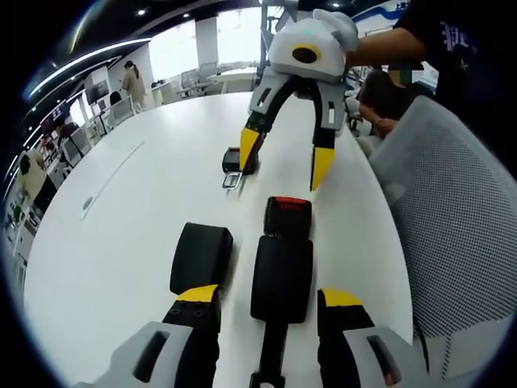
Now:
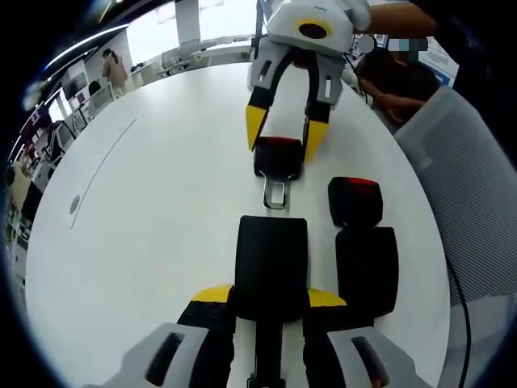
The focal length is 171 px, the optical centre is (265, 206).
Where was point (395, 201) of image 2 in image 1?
[344, 222]
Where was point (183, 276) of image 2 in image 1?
[149, 260]
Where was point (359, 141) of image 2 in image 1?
hidden
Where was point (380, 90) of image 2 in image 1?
[379, 115]
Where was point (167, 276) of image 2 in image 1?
[140, 259]
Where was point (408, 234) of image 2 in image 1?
[353, 255]
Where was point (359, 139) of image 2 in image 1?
hidden
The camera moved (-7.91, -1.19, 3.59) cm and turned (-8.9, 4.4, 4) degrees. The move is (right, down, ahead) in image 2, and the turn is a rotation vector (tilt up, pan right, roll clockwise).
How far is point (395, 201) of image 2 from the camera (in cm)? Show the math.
Same point in image 1: (344, 222)
Lens distortion: too large to triangulate
Depth by eye ≈ 17.0 cm
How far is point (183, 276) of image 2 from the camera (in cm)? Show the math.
Same point in image 1: (149, 260)
Lens distortion: too large to triangulate
Depth by eye ≈ 13.1 cm
